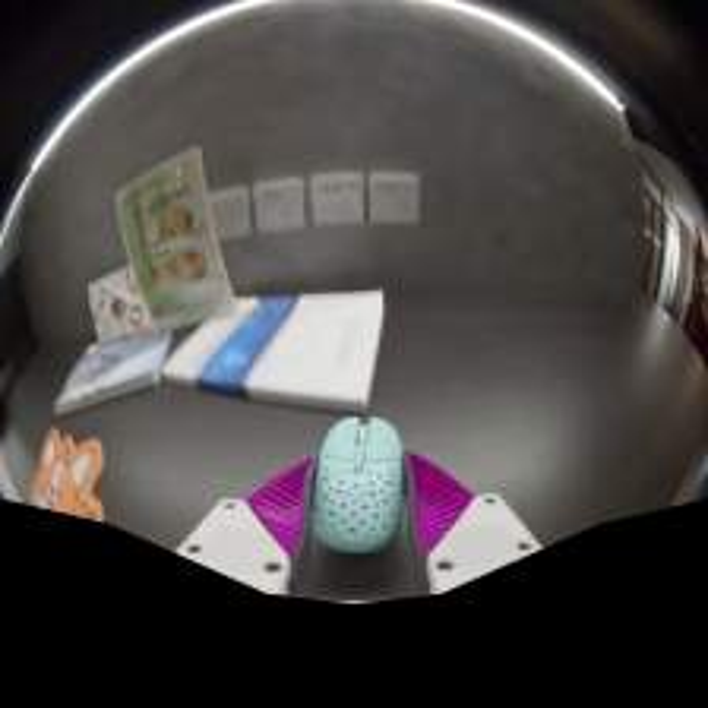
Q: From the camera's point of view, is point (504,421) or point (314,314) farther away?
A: Point (314,314)
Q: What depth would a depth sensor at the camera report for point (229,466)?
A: 23.9 cm
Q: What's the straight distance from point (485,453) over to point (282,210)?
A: 47.5 cm
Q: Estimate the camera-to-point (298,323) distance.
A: 40.3 cm
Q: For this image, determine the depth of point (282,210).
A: 43.1 cm
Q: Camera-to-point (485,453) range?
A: 23.9 cm
